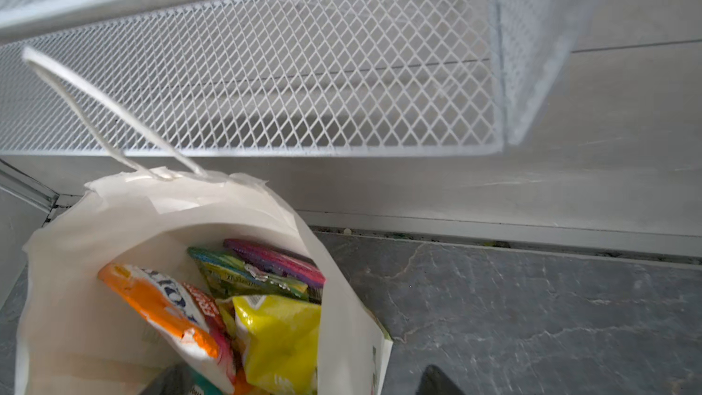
With the gripper not moving, is it right or left that the orange packet near (163, 305) must go in the image to align with it? Right
Looking at the image, is the yellow packet near (280, 341) to the left or to the right of the gripper's fingertips? Left
